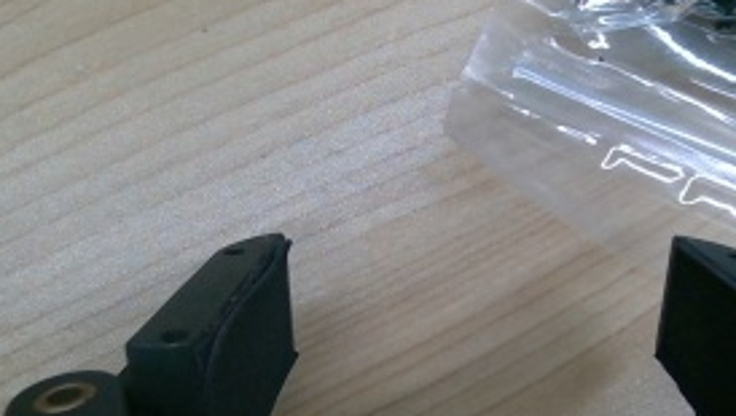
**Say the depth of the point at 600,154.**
The camera is 12.5 centimetres from the point at 600,154.

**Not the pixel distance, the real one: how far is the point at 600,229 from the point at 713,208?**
Straight line: 2.6 centimetres.

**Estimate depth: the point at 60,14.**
I'd say 13.4 centimetres.

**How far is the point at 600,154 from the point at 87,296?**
Looks like 10.9 centimetres.

